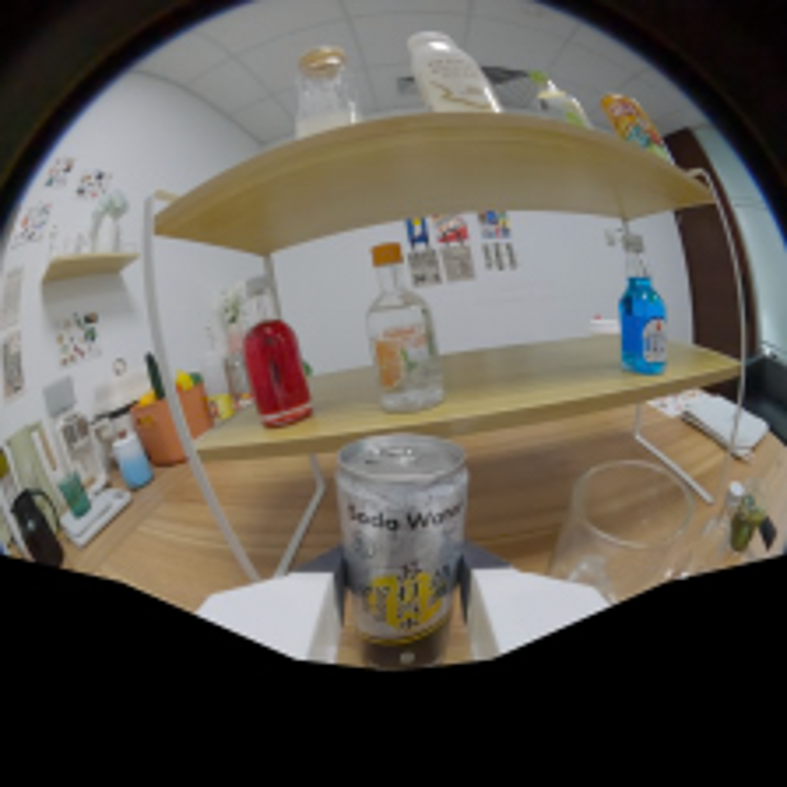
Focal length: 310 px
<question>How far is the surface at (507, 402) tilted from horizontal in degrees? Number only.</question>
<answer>1</answer>
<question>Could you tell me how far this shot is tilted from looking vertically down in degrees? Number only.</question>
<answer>75</answer>
